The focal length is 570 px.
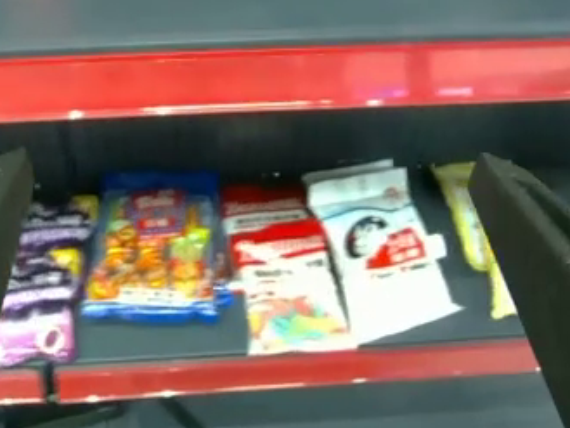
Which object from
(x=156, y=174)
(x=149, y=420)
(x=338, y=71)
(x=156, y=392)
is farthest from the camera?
(x=149, y=420)

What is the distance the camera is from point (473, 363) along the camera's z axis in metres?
0.709

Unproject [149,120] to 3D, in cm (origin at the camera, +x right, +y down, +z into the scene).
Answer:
(-18.1, -12.3, 73.5)

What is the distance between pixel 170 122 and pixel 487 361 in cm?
49.1

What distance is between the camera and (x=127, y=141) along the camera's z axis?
29.50 inches

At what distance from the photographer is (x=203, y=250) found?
70.3 cm

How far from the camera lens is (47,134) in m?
0.725

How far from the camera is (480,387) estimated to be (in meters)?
1.078

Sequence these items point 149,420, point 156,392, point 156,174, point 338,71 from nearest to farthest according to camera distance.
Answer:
point 338,71, point 156,392, point 156,174, point 149,420

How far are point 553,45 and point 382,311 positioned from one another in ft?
1.258

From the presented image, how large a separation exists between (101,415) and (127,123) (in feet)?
1.712

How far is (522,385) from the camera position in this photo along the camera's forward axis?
1.086m

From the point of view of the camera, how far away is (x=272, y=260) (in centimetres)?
69.0

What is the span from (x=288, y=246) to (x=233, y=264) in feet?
0.233

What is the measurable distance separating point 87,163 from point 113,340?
26.2cm

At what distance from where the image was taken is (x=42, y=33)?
13.43 inches

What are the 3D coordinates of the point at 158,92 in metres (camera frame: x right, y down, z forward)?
(-0.080, -0.076, 0.349)

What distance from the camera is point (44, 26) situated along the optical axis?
0.347 m

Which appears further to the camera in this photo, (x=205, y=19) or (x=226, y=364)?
(x=226, y=364)

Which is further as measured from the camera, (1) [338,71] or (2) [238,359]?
(2) [238,359]

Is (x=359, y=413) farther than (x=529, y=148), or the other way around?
(x=359, y=413)

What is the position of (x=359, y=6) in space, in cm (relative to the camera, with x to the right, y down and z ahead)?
(5.0, -14.2, 39.3)

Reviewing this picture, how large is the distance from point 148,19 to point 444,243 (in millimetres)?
516
